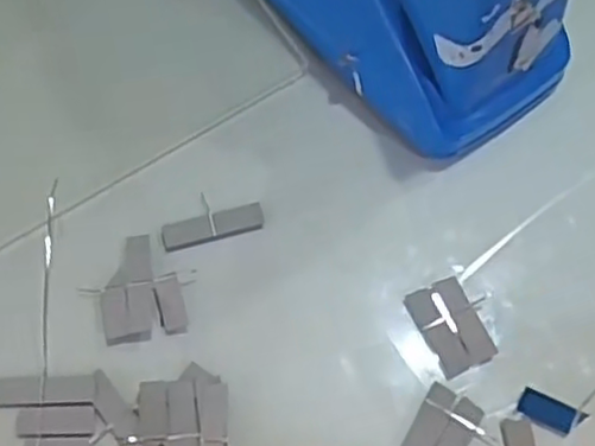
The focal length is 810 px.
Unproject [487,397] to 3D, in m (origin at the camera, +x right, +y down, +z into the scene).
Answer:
(0.067, 0.062, 0.285)

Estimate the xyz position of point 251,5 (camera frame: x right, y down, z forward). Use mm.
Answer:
(-20, -93, 342)

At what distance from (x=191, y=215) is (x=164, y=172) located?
2.3 cm

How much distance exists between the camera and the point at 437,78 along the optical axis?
0.959 ft

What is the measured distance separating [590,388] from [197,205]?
15.8 cm

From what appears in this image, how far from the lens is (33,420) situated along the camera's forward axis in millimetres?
285

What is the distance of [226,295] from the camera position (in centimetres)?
30.0

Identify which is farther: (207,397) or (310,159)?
(310,159)

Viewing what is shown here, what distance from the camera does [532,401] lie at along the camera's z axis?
284 millimetres

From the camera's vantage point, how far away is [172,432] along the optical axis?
11.05 inches

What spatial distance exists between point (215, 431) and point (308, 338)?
0.153 feet

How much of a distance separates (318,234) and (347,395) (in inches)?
2.43

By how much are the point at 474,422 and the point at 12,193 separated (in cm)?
19.9

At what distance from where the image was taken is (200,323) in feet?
0.975

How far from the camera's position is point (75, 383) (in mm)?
289

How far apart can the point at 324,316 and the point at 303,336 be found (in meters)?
0.011

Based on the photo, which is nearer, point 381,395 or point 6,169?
point 381,395

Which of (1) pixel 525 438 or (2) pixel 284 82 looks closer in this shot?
(1) pixel 525 438

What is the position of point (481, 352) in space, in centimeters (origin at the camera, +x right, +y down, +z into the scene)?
(6.6, 4.7, 29.1)

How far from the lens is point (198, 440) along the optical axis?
27.9 cm

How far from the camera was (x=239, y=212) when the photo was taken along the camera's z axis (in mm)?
312
